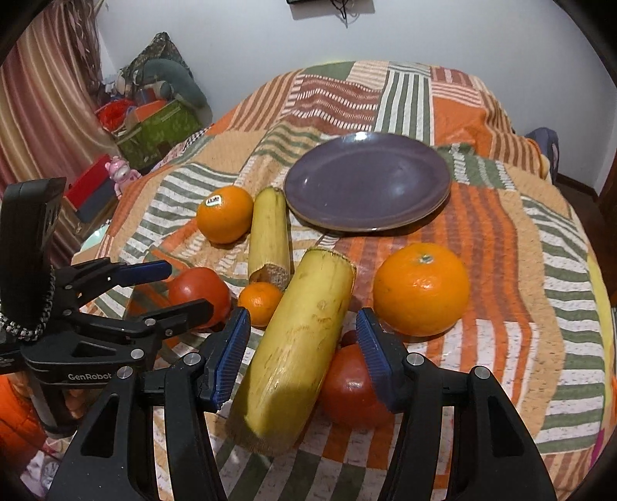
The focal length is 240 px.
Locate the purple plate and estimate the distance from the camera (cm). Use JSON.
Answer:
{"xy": [366, 181], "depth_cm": 25.0}

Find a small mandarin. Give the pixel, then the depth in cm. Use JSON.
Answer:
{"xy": [260, 303], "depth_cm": 15.7}

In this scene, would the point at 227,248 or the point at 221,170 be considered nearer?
the point at 227,248

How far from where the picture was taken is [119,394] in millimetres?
47

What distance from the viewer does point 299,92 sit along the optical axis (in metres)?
0.410

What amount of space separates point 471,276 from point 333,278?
12.7 cm

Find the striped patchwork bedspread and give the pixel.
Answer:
(540, 270)

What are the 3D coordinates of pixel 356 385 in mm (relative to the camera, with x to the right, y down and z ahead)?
(26, 60, 97)

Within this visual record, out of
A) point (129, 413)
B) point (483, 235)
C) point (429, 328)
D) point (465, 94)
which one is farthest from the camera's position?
point (465, 94)

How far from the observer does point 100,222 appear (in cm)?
72.1

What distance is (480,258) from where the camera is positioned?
6.21 inches

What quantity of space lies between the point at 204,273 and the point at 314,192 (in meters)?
0.147

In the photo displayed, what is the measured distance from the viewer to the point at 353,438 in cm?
9.8

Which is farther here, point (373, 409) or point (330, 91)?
point (330, 91)

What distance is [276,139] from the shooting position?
0.337m

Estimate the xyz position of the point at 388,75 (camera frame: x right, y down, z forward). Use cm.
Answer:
(20.1, -41.8, 40.8)

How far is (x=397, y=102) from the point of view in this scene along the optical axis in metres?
0.357

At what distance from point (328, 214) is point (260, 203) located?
6.6cm

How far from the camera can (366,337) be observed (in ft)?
0.311

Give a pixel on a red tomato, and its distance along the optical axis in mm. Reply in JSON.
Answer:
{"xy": [201, 293], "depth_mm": 159}

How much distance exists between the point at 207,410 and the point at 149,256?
0.752ft
